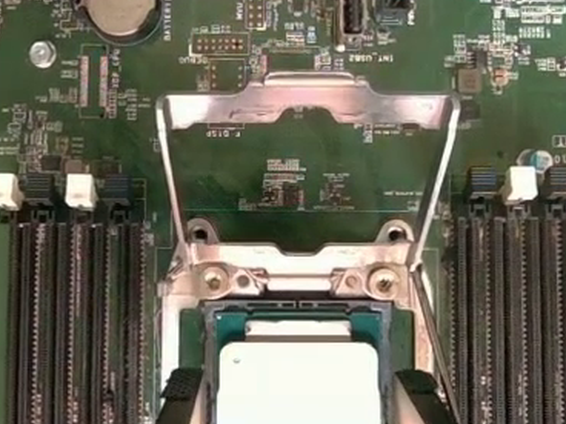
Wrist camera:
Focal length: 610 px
The depth of pixel (100,371) is 6.8 inches.
Measured in 3D, the distance from pixel (180,337) to pixel (100,371) is 0.9 inches.
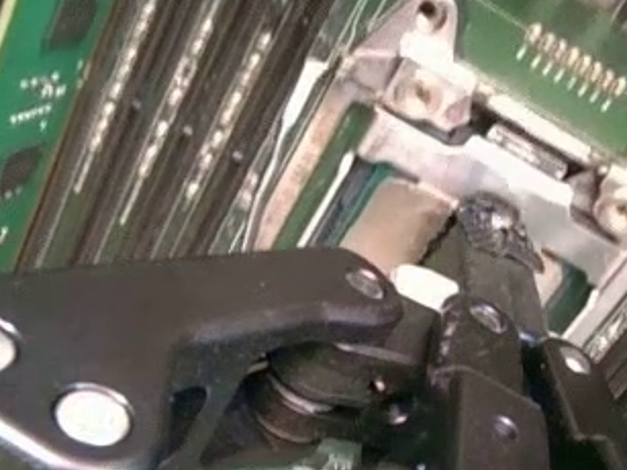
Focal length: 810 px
The depth of pixel (35,395) is 2.7 inches.
Measured in 3D, the distance from pixel (264,154) to pixel (105,303) is 3.3 inches.
